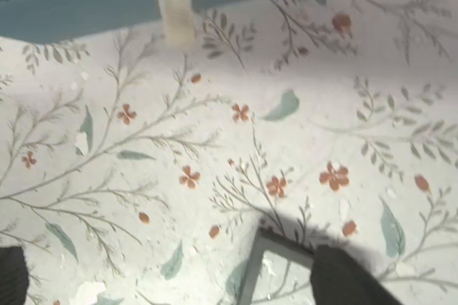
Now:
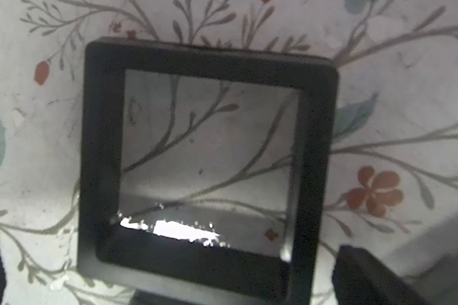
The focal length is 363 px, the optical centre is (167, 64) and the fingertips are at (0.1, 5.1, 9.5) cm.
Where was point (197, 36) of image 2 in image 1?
[306, 241]
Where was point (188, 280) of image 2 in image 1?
out of view
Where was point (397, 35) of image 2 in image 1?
[411, 275]
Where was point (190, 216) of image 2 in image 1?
out of view
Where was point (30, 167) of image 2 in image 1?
[193, 283]
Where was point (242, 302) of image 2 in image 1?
out of view
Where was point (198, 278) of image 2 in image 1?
out of view
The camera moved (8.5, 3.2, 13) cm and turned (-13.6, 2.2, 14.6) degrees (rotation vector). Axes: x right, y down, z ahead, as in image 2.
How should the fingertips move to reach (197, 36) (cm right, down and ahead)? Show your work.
Match in image 1: (306, 241)
Lens distortion: small
Corrected for the turn = (306, 241) rotated by (13.6, -2.2, -14.6) degrees = (308, 108)
Parallax in x = 308 - 197 = 111 px
Pixels from centre = 308 - 167 = 141 px
Depth = (focal length * move right - pixels from centre * move ahead) / parallax = (363 * 8.5 - 141 * 13) / 111 = (3085.5 - 1833) / 111 = 1252.5 / 111 = 11.3 cm
Right of the camera = (x - centre x) * depth / focal length = (197 - 167) * 11.3 / 363 = 0.9 cm
Down from the camera = (y - centre y) * depth / focal length = (36 - 64) * 11.3 / 363 = -0.9 cm
Offset = (right, down, depth) - fingertips = (0.9, -0.9, 11.3) - (0.1, 5.1, 9.5) = (0.8, -6.0, 1.8) cm
Would the fingertips close on that exact spot? no
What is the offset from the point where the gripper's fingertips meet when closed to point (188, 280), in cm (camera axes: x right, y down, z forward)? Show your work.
Match in image 1: out of view, so can't triangulate
Estimated depth ≈ 11.2 cm
Right of the camera ≈ 0.7 cm
Down from the camera ≈ 6.2 cm
Offset = (right, down, depth) - fingertips = (0.7, 6.2, 11.2) - (0.1, 5.1, 9.5) = (0.6, 1.1, 1.7) cm
Would the fingertips close on that exact spot? maybe
